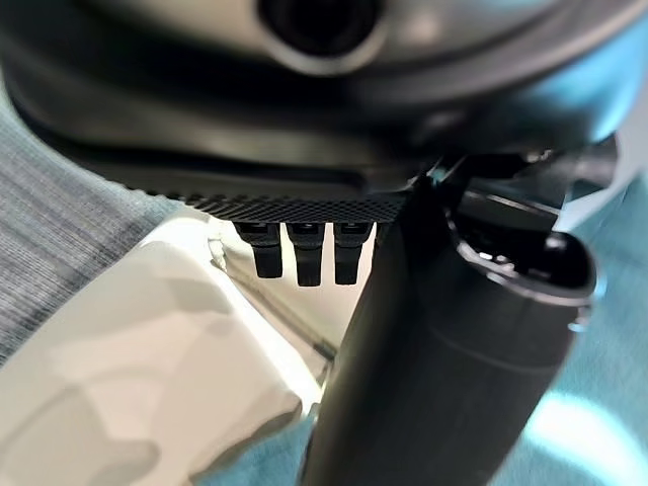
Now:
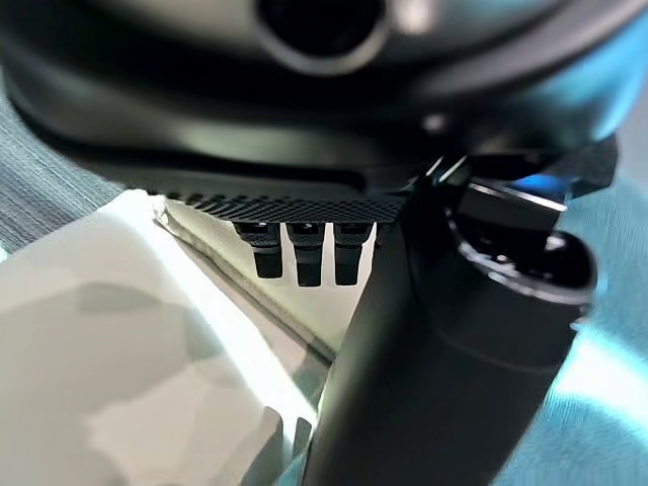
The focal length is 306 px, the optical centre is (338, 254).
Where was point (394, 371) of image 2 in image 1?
on the gripper
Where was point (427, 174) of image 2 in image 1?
on the gripper
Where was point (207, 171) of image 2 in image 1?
on the gripper
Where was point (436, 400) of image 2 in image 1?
on the gripper
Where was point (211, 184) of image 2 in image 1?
on the gripper
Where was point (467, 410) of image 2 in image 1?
on the gripper
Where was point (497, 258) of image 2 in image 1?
on the gripper
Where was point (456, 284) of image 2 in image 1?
on the gripper
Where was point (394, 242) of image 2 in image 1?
on the gripper
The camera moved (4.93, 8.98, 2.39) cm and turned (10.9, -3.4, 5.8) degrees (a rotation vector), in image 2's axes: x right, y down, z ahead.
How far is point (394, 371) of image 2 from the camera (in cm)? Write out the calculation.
In image 1: it moves with the camera, so can't triangulate
Depth by eye: about 7.0 cm
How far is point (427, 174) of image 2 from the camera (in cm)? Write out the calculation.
In image 1: it moves with the camera, so can't triangulate
Depth by eye: about 6.3 cm
